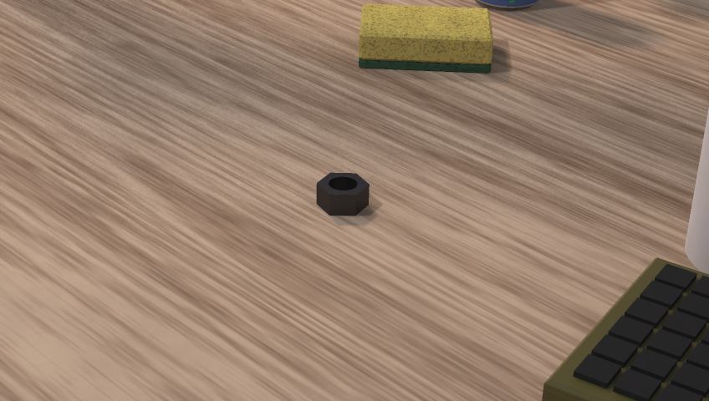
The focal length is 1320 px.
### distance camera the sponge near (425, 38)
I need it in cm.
90.2 centimetres.

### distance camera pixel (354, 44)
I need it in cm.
95.3 centimetres.

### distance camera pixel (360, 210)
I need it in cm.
73.9 centimetres.

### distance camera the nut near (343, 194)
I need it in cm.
72.9 centimetres.

